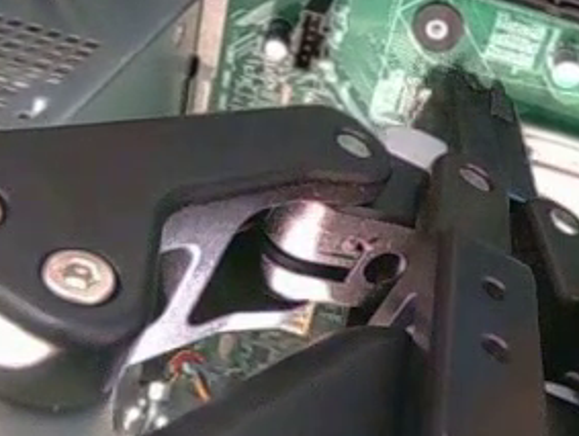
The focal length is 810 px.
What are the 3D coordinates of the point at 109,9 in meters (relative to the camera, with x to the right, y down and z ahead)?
(-0.041, -0.048, 0.191)

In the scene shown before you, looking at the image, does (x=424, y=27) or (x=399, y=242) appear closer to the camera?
(x=399, y=242)

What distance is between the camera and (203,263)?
0.10 metres

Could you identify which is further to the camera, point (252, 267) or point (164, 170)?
point (252, 267)

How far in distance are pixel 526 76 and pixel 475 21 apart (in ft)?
0.06

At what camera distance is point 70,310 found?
0.07 m

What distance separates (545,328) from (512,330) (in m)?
0.02

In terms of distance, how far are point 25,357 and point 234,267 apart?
4.5 centimetres

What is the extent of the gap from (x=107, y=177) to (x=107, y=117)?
3.48 inches

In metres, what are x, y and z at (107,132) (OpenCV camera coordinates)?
(-0.020, -0.010, 0.094)

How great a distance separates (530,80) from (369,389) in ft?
0.42

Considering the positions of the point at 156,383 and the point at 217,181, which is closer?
the point at 217,181

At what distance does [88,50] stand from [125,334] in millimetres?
114

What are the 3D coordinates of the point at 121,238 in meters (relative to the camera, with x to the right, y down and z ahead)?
(-0.016, 0.002, 0.081)

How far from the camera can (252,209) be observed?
101 millimetres

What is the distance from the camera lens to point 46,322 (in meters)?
0.07

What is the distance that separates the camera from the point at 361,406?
0.259ft

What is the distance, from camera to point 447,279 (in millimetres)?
90

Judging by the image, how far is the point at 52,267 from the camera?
74 mm

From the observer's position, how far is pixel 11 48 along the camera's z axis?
0.553ft

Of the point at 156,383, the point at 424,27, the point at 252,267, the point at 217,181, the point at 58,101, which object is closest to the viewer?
the point at 217,181

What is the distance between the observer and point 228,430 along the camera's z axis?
71mm

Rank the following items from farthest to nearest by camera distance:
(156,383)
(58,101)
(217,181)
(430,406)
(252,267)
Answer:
(156,383) > (58,101) > (252,267) > (217,181) > (430,406)
